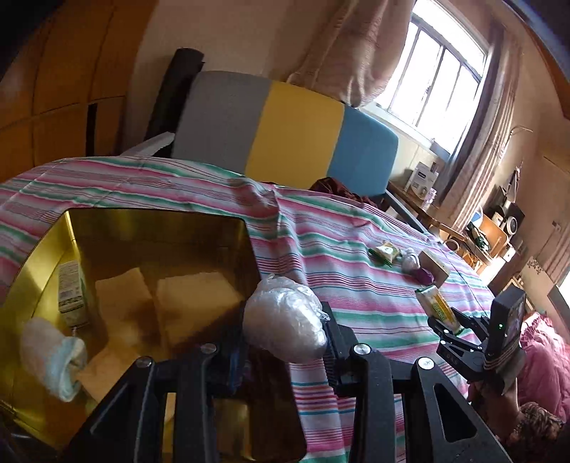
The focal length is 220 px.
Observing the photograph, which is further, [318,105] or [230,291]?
[318,105]

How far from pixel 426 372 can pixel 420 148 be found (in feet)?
5.741

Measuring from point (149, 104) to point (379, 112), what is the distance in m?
1.466

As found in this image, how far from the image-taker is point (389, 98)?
1103mm

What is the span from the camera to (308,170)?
989 mm

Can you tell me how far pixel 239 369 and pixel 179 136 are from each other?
3.487 feet

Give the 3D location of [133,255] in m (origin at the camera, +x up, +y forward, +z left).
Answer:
(-0.008, 0.239, 0.198)

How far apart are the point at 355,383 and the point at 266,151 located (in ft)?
3.278

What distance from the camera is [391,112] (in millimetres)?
1163

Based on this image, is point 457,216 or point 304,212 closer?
point 304,212

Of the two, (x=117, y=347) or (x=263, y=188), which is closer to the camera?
(x=117, y=347)

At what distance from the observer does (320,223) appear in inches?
18.27

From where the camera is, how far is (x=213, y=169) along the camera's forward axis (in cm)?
49.4

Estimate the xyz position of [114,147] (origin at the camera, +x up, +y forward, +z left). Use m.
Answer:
(0.615, 0.917, 1.017)

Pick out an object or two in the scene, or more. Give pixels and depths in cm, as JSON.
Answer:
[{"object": "shiny gold-lined box", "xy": [160, 256], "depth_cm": 25.5}]

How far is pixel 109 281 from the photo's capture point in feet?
0.526

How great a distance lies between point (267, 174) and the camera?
38.46 inches

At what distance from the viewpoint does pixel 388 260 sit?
41.1cm
